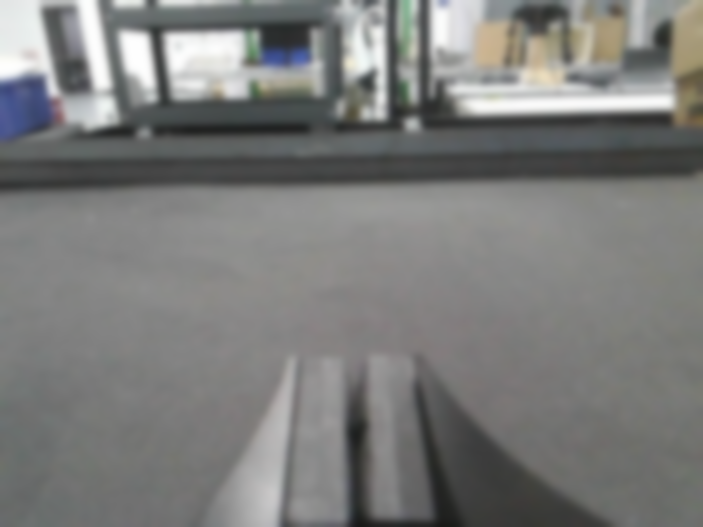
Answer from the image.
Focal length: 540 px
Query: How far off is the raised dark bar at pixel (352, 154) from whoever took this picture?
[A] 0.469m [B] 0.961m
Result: B
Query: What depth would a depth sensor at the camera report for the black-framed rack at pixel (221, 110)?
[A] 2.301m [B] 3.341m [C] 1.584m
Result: C
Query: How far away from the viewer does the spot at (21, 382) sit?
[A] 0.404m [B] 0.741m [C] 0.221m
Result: A
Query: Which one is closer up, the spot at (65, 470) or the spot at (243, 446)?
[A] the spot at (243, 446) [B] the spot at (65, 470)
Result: B
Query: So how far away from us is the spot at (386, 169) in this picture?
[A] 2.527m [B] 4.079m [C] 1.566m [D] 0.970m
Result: D
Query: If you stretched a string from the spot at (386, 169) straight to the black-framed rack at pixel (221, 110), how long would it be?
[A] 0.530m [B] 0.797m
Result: B
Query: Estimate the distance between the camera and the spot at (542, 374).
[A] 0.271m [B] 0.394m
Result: B
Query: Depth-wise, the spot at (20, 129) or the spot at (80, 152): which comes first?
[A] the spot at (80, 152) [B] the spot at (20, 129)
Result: A
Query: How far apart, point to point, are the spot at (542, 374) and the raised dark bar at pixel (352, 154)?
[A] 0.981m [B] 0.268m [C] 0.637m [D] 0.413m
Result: C
